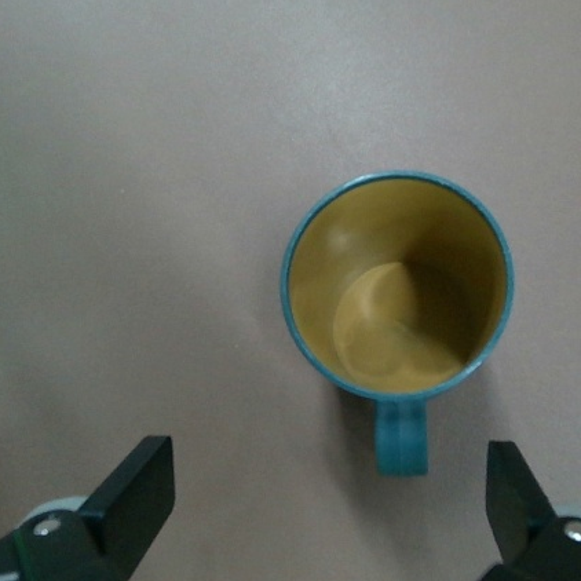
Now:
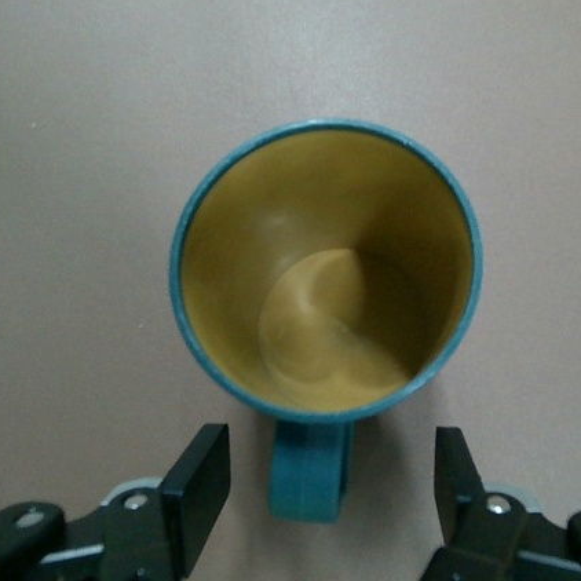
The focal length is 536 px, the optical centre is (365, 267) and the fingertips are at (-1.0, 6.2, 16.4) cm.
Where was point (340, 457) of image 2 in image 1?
[424, 425]
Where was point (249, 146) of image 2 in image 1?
[326, 200]
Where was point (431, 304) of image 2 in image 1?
[474, 299]
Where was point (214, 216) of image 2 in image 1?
[302, 259]
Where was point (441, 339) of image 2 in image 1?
[487, 329]
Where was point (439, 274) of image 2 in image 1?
[479, 277]
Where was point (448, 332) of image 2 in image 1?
[492, 323]
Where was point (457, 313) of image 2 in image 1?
[498, 307]
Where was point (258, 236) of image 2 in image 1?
[331, 262]
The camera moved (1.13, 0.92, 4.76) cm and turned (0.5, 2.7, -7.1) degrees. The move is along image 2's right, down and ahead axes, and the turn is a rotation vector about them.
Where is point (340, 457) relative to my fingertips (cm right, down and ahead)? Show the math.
Same point in image 1: (424, 425)
Lens distortion: small
Without the rotation = (424, 425) rotated by (-0.5, -2.7, 7.1) degrees = (379, 434)
Shift in x = 379 - 340 = 39 px
Pixels from centre = 379 - 365 = 14 px
Depth = (focal length * move right - pixels from centre * move ahead) / shift = (536 * 1.13 - 14 * 4.76) / 39 = (605.68 - 66.64) / 39 = 539.04 / 39 = 13.8 cm
Right of the camera = (x - centre x) * depth / focal length = (340 - 365) * 13.8 / 536 = -0.6 cm
Down from the camera = (y - centre y) * depth / focal length = (457 - 267) * 13.8 / 536 = 4.9 cm
Offset = (right, down, depth) - fingertips = (-0.6, 4.9, 13.8) - (-1.0, 6.2, 16.4) = (0.4, -1.3, -2.6) cm
Between the fingers? maybe
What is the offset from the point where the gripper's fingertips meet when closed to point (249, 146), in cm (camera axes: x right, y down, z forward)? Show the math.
Same point in image 1: (326, 200)
Lens distortion: small
Without the rotation = (326, 200) rotated by (-0.5, -2.7, 7.1) degrees = (309, 199)
Shift in x = 309 - 249 = 60 px
Pixels from centre = 309 - 365 = -56 px
Depth = (focal length * move right - pixels from centre * move ahead) / shift = (536 * 1.13 - (-56) * 4.76) / 60 = (605.68 - (-266.56)) / 60 = 872.24 / 60 = 14.5 cm
Right of the camera = (x - centre x) * depth / focal length = (249 - 365) * 14.5 / 536 = -3.1 cm
Down from the camera = (y - centre y) * depth / focal length = (146 - 267) * 14.5 / 536 = -3.3 cm
Offset = (right, down, depth) - fingertips = (-3.1, -3.3, 14.5) - (-1.0, 6.2, 16.4) = (-2.1, -9.5, -1.9) cm
Between the fingers? no
